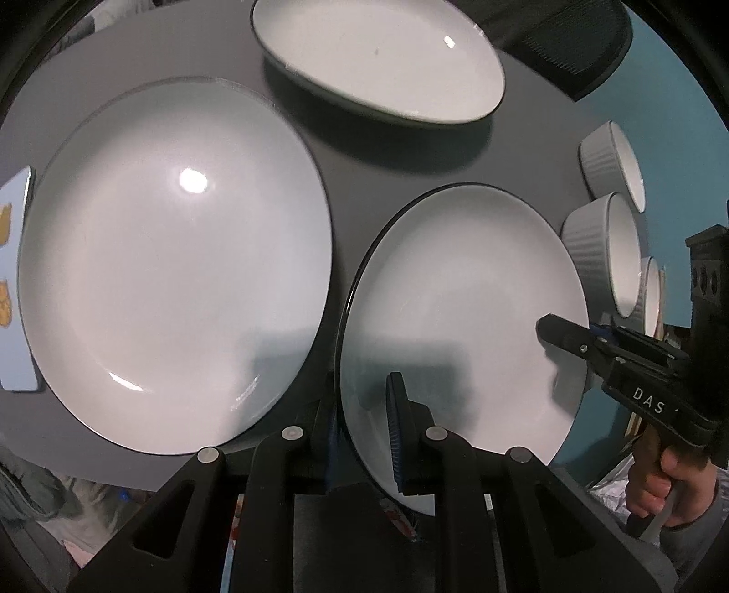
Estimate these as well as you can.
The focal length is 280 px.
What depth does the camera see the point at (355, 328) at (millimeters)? About 108 mm.
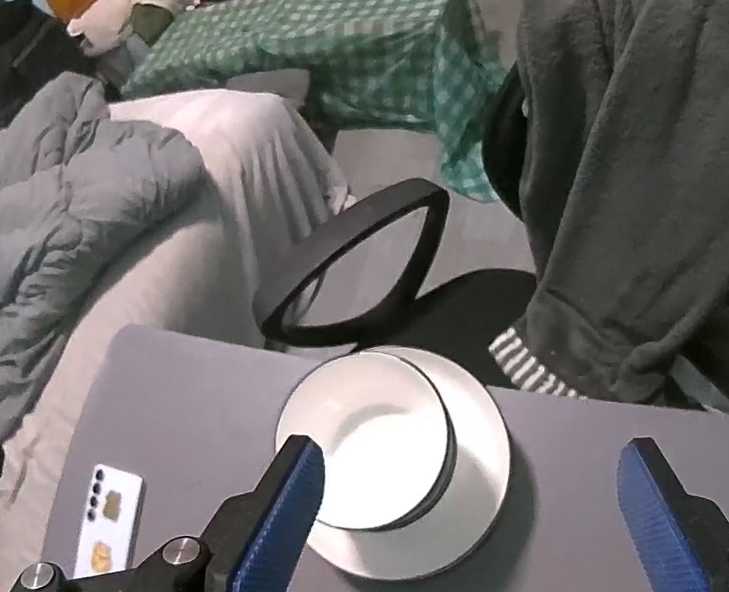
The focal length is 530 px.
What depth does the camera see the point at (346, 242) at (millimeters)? About 600 mm.
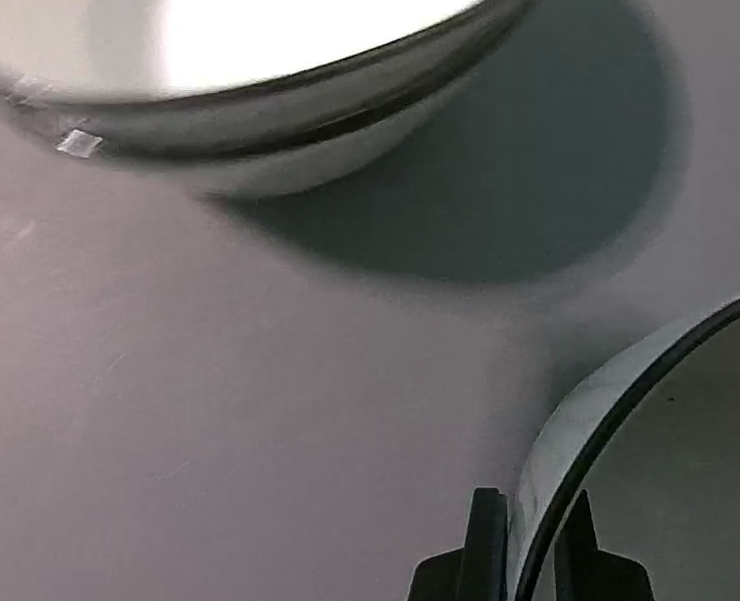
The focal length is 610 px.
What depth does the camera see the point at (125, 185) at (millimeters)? About 134 mm.
